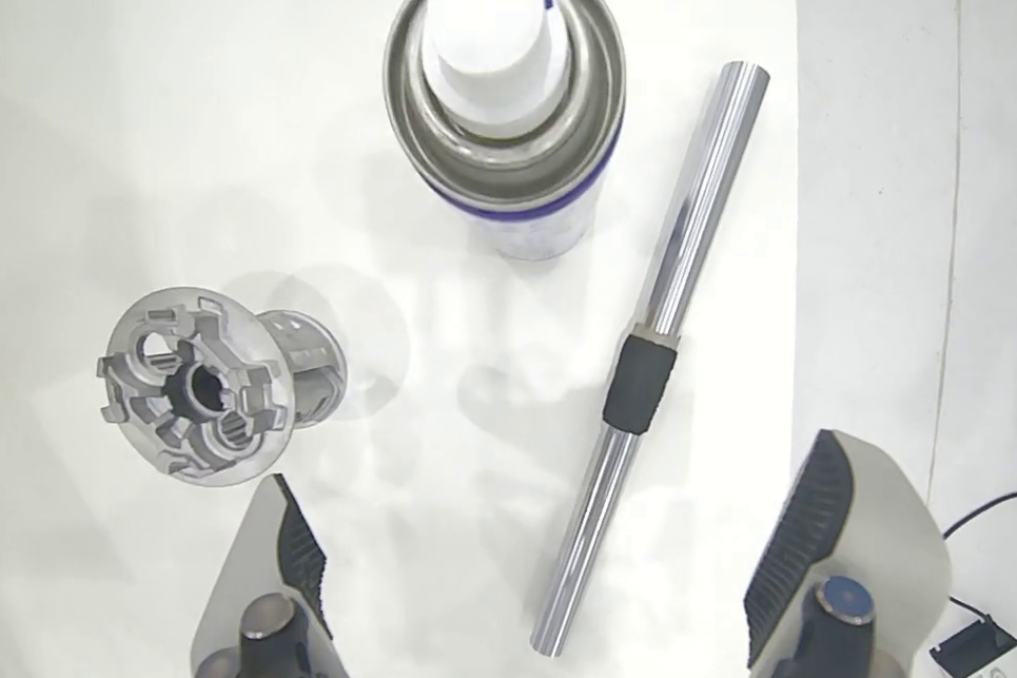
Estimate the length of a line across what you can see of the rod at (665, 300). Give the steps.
True size ≈ 23.3 cm
Endpoints: (545, 655), (746, 62)
Size in the image = √((746 − 545)² + (655 − 62)²) = 626 px
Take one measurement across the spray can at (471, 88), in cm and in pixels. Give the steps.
True size ≈ 4.4 cm
Endpoints: (383, 63), (619, 131)
Size in the image = √((619 − 383)² + (131 − 63)²) = 246 px
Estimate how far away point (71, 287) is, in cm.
19.1
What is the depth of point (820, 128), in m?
0.76
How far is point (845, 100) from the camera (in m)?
0.75
